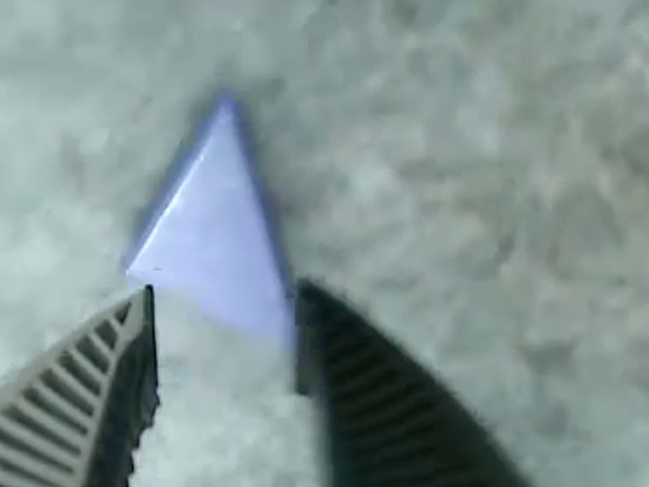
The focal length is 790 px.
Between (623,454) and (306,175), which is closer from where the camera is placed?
(306,175)

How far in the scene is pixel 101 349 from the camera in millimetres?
106

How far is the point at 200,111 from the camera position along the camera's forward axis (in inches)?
6.25

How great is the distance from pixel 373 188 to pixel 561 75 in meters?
0.044

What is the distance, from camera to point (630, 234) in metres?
0.190

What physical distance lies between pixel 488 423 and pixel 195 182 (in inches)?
4.12

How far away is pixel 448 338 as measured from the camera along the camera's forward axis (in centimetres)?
19.9

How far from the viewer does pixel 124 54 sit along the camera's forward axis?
15.1cm

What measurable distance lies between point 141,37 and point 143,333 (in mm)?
66

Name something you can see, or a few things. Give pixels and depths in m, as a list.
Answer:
- purple-blue triangle (209,234): 0.166 m

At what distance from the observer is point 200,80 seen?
0.510 ft

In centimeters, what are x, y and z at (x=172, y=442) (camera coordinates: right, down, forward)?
(-3.9, 5.1, 20.2)

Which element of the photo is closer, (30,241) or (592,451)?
(30,241)

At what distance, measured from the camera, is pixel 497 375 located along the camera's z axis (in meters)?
0.206

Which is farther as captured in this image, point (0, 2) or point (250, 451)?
point (250, 451)

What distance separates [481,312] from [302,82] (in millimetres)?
74

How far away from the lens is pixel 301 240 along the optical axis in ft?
0.584

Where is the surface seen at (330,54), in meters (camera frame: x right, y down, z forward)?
(0.001, -0.038, 0.157)
